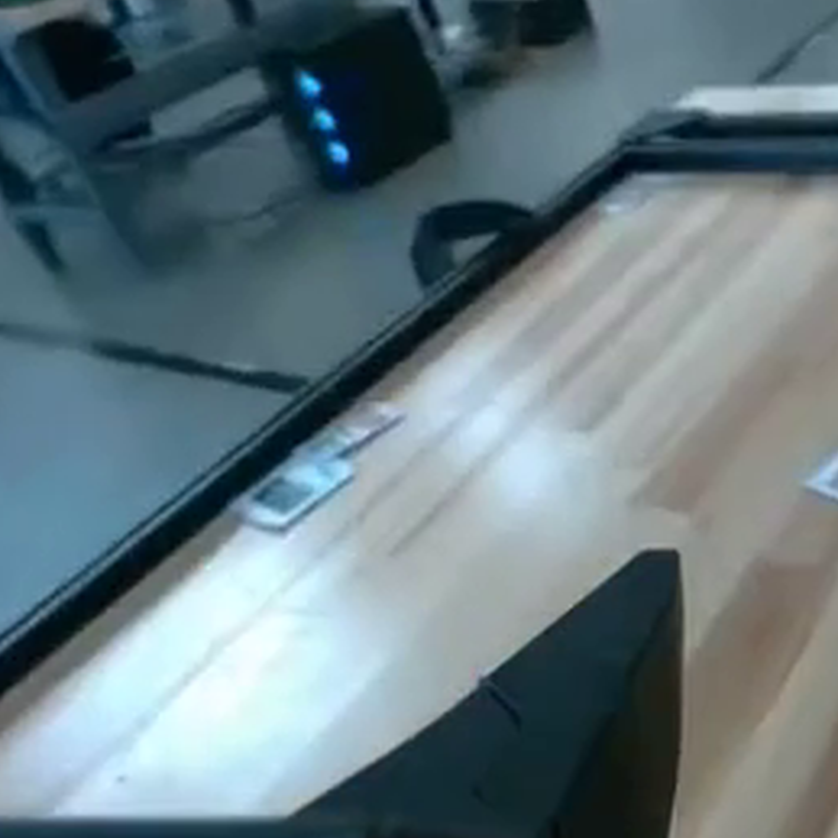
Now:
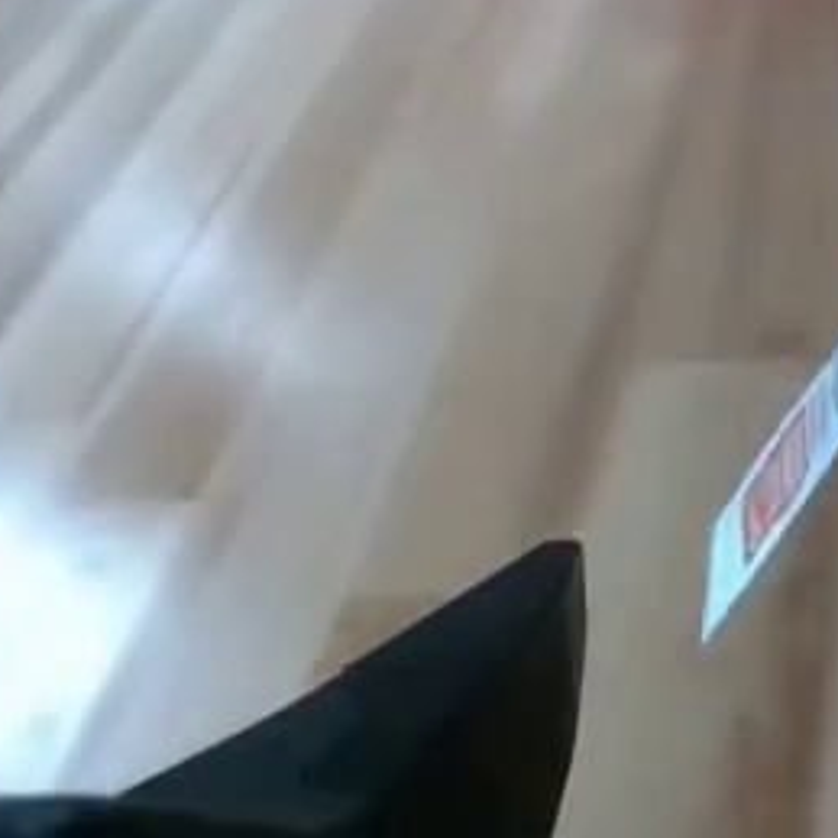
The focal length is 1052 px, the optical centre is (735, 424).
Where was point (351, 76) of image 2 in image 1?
[777, 347]
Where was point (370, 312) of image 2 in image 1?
[778, 458]
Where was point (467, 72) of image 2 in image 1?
[835, 360]
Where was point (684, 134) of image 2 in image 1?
out of view
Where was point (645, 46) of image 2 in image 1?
out of view
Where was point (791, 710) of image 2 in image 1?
out of view
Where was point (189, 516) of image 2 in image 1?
[694, 519]
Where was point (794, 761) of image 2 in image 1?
out of view
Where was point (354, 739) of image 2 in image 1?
on the gripper
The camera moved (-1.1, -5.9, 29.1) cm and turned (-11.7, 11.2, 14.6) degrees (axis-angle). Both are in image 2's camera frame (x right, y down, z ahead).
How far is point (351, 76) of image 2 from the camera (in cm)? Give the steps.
Same point in image 1: (777, 347)
Lens distortion: small
Corrected for the turn = (777, 347) rotated by (11.7, -11.2, -14.6) degrees = (519, 142)
Disparity in x = 519 - 351 = 168 px
Pixels from centre = 519 - 735 = -216 px
Depth = (focal length * move right - pixels from centre * move ahead) / disparity = (1052 * (-1.1) - (-216) * 29.1) / 168 = (-1157.2 - (-6285.6)) / 168 = 5128.4 / 168 = 30.5 cm
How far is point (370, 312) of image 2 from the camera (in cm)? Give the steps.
Same point in image 1: (778, 458)
Lens distortion: small
Corrected for the turn = (778, 458) rotated by (11.7, -11.2, -14.6) degrees = (551, 257)
Disparity in x = 551 - 370 = 181 px
Pixels from centre = 551 - 735 = -184 px
Depth = (focal length * move right - pixels from centre * move ahead) / disparity = (1052 * (-1.1) - (-184) * 29.1) / 181 = (-1157.2 - (-5354.4)) / 181 = 4197.2 / 181 = 23.2 cm
